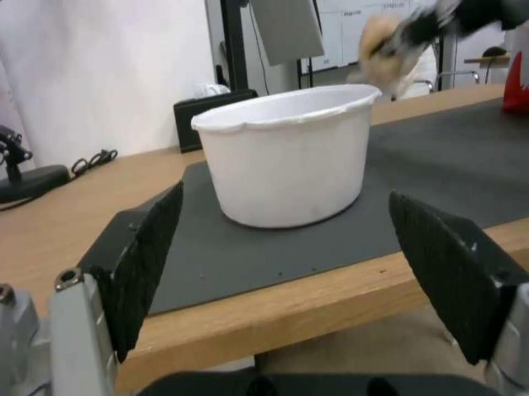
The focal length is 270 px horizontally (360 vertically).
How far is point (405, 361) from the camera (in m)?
1.06
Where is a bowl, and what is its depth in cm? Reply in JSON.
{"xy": [292, 153], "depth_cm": 25.0}
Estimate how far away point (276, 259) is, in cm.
25.5
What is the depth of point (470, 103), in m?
0.65
